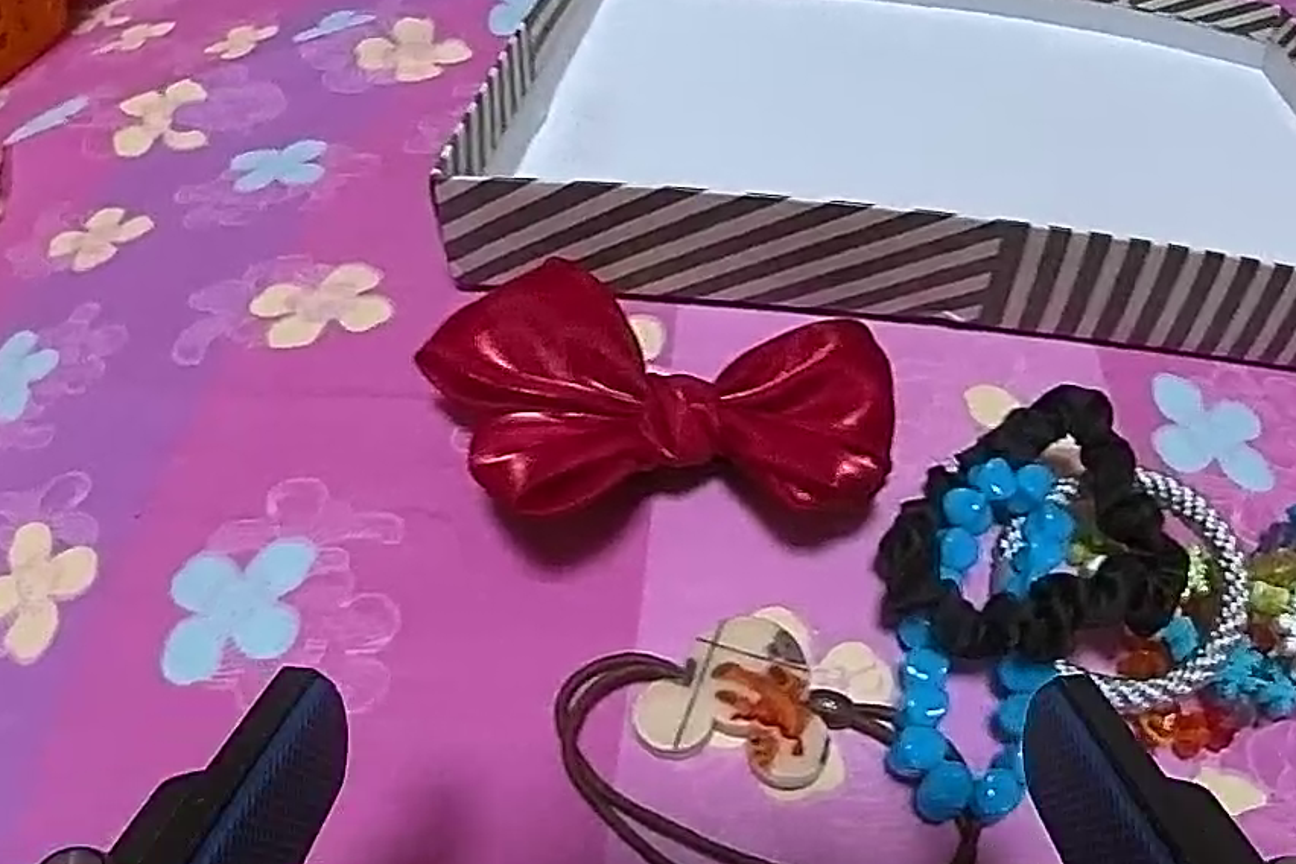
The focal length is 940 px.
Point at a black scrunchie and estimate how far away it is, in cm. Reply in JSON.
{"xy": [1140, 580], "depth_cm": 16.2}
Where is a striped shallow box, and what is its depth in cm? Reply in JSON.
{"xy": [819, 257], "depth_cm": 23.0}
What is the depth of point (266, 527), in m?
0.204
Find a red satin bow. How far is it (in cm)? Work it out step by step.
Pixel: (557, 394)
Endpoints: (437, 389), (892, 384)
Size in pixels = √((892 - 437)² + (389 - 384)²) = 455 px
Physical size ≈ 10.6 cm
Distance from the camera = focal length × physical size / size in pixels = 940 × 10.6 / 455 = 21.9 cm
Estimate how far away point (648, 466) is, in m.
0.194
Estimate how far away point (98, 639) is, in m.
0.182
